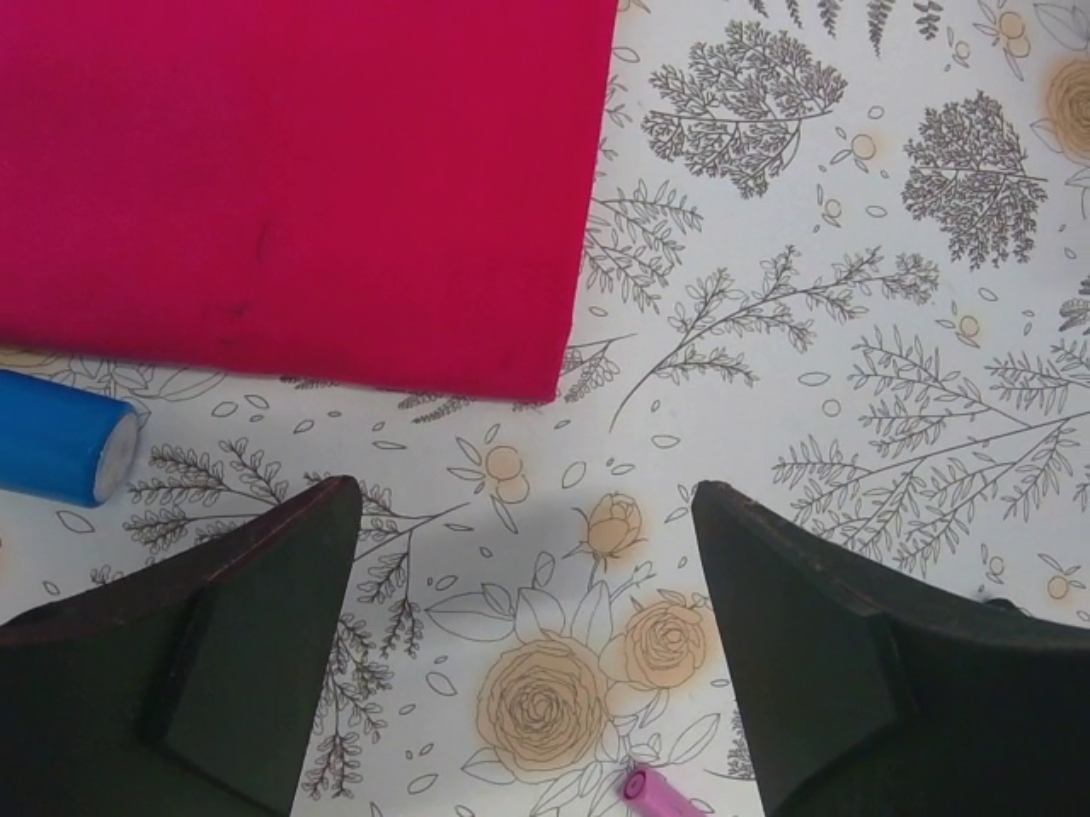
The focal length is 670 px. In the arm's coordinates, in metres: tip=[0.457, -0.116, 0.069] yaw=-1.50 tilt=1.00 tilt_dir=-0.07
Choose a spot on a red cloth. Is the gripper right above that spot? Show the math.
Red cloth: at (331, 188)
Going straight down, the gripper lands at: (492, 493)
Offset right in the picture ≈ -0.046 m
Offset up in the picture ≈ 0.079 m
Picture right, in the arm's axes = (cos(yaw), sin(yaw)) = (cos(-1.50), sin(-1.50)) = (0.071, -0.997)
Picture up, in the arm's axes = (-sin(yaw), cos(yaw)) = (0.997, 0.071)
Move = offset right · picture right + offset up · picture up = -0.046 · (0.071, -0.997) + 0.079 · (0.997, 0.071) = (0.075, 0.051) m
New position = tip + move = (0.457, -0.116) + (0.075, 0.051) = (0.532, -0.065) m
Distance to move = √(0.075² + 0.051²) = 0.091 m
Lined up (within 0.02 m)? 0.091 ≥ 0.02, so no
